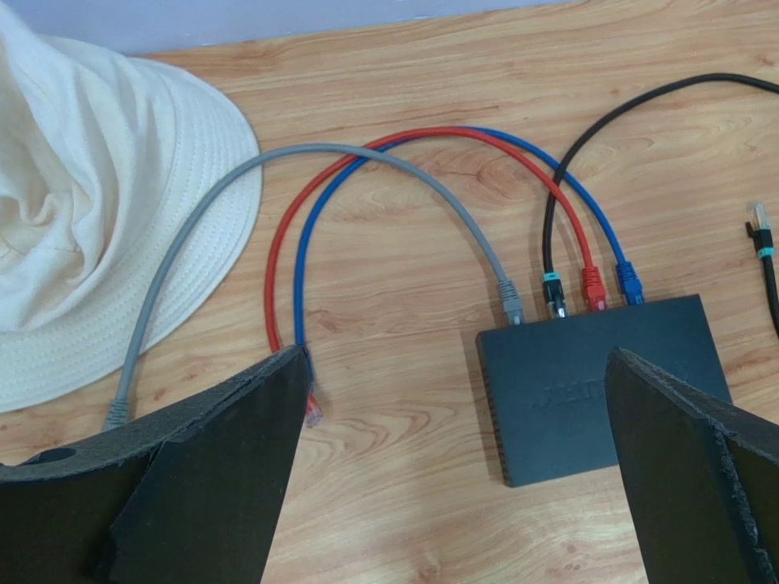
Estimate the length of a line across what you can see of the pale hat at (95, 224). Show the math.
True size ≈ 21.4 cm
Endpoints: (95, 46), (95, 380)
Apparent size = 380 − 46 = 334 px
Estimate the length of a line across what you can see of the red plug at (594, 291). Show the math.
True size ≈ 3.1 cm
Endpoints: (588, 267), (599, 310)
Apparent size = √((599 − 588)² + (310 − 267)²) = 44 px
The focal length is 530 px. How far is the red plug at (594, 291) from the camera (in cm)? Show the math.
Distance = focal length × true size / apparent size = 530 × 3.1 / 44 = 37.3 cm
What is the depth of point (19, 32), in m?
0.305
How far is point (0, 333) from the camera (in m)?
0.330
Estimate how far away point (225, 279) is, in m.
0.364
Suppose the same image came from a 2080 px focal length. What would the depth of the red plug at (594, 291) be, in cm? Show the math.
Distance = focal length × true size / apparent size = 2080 × 3.1 / 44 = 146.5 cm
